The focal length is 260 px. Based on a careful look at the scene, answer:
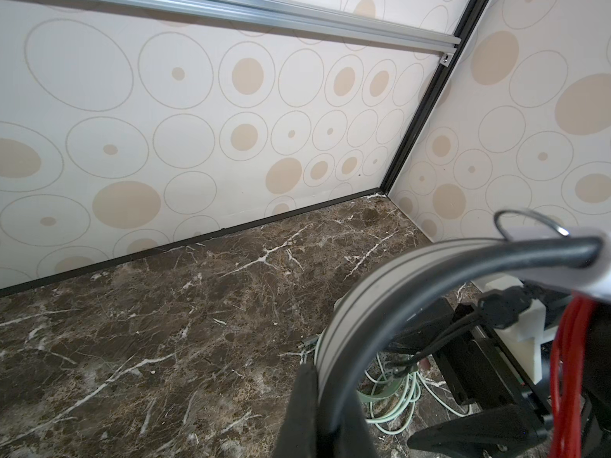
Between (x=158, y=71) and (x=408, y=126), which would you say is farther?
(x=408, y=126)

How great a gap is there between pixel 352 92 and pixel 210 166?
0.36 meters

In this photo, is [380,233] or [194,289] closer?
[194,289]

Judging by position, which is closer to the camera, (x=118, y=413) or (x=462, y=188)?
(x=118, y=413)

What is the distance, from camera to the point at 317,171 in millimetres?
728

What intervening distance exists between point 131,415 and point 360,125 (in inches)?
28.06

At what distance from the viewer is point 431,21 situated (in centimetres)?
57.7

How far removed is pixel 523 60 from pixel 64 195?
3.062ft

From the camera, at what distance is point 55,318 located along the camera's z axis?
45.4cm

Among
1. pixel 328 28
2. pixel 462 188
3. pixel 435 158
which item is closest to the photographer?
pixel 328 28

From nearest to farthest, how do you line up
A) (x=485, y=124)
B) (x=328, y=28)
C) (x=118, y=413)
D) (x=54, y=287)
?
(x=118, y=413) → (x=328, y=28) → (x=54, y=287) → (x=485, y=124)

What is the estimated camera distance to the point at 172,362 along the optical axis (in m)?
0.44

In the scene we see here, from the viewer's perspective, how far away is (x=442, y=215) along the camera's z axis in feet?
2.64

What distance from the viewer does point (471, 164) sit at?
0.69 m

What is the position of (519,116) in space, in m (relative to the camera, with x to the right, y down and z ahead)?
(0.506, -0.247, 0.581)

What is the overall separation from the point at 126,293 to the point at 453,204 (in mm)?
840

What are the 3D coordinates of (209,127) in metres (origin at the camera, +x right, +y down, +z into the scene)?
(-0.174, -0.175, 0.494)

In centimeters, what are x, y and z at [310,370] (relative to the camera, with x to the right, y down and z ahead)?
(0.2, 4.0, 7.9)

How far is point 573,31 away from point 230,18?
2.127 feet

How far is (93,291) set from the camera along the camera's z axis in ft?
1.62

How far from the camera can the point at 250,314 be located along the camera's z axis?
0.52 meters

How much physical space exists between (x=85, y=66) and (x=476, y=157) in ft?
2.67

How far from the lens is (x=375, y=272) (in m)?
0.08
